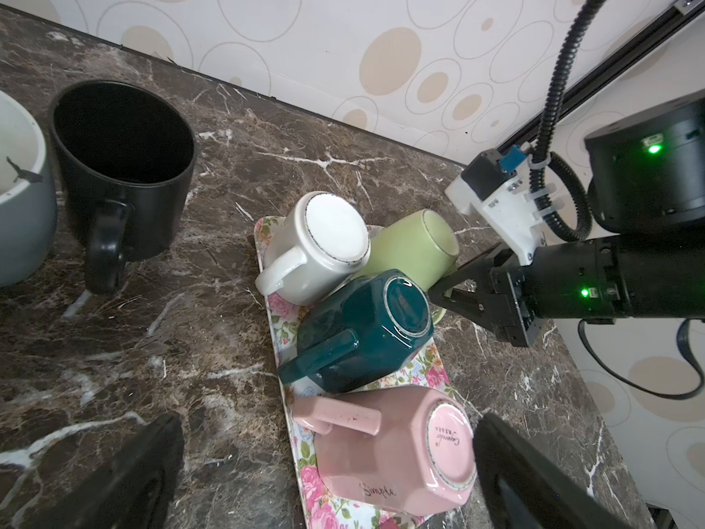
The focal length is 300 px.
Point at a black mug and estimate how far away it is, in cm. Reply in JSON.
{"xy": [122, 137], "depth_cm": 22.9}
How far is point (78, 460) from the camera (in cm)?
18.5
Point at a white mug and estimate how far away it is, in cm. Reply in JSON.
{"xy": [317, 250], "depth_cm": 25.0}
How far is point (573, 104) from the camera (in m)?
0.63
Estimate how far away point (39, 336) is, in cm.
20.0
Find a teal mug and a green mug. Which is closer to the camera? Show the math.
Teal mug: pixel (368, 328), depth ≈ 21.7 cm
Green mug: pixel (415, 246), depth ≈ 30.4 cm
Depths: 21.7 < 30.4
Answer: teal mug
